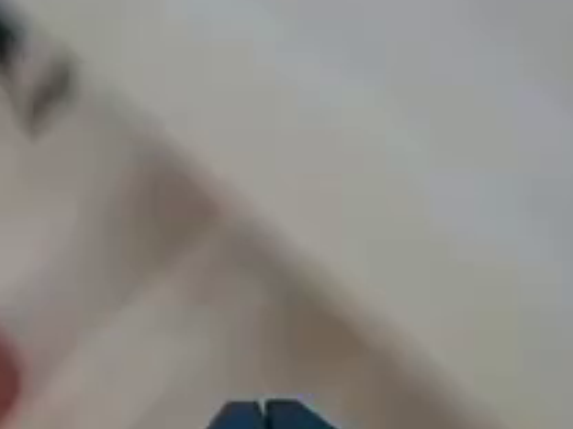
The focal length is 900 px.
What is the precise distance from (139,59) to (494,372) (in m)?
0.159

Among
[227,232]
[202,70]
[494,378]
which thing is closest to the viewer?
[494,378]

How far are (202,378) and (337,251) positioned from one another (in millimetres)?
154

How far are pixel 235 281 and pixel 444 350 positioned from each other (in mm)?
170

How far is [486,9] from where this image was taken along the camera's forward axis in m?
0.328

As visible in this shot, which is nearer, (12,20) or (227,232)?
(12,20)

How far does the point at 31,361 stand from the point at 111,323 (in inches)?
1.70

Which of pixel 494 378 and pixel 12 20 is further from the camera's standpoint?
pixel 12 20

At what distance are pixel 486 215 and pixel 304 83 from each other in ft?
0.248

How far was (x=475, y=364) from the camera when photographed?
0.285m

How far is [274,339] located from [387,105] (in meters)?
0.157

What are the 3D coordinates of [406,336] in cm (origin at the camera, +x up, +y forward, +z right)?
(-3.9, 28.7, 3.7)

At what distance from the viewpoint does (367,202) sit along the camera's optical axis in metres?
0.302

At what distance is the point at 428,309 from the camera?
0.291 metres

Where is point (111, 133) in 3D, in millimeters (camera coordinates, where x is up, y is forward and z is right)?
(42, 461, -92)

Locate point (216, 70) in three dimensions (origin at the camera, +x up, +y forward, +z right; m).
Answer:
(0.050, 0.315, -0.025)

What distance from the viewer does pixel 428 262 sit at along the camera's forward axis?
29.6 centimetres

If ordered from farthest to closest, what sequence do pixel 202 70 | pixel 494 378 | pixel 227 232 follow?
pixel 227 232 → pixel 202 70 → pixel 494 378

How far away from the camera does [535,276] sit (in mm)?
296

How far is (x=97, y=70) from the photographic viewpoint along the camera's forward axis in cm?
31.2

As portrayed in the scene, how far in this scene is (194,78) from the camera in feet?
1.027

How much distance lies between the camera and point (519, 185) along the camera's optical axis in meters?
0.307

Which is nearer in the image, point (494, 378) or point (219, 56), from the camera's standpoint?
point (494, 378)
